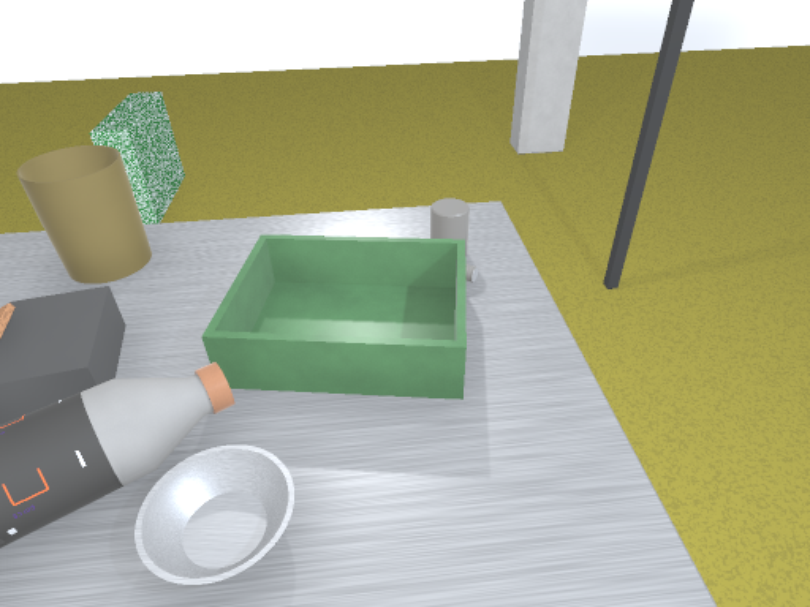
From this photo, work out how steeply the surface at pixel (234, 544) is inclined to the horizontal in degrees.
around 0 degrees
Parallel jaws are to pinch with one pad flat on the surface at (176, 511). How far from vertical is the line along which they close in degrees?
around 48 degrees
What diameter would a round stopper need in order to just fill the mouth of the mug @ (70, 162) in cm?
around 7.7 cm
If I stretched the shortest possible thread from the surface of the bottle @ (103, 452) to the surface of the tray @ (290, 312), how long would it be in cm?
around 1.2 cm
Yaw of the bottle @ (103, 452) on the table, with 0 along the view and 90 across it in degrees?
around 55 degrees
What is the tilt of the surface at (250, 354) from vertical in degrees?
around 0 degrees
